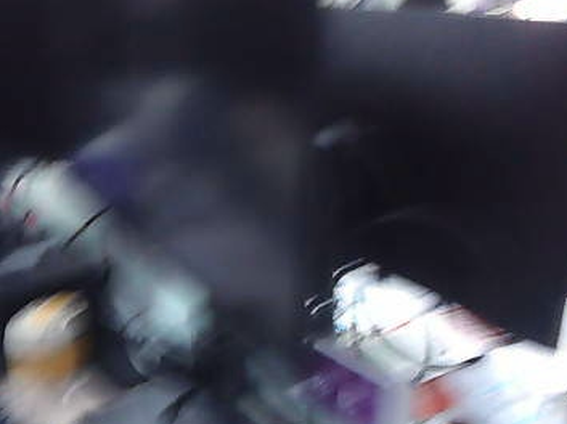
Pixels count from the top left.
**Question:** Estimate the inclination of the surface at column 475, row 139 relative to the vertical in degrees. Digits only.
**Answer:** 2

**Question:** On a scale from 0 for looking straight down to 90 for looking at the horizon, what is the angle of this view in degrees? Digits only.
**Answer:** 70

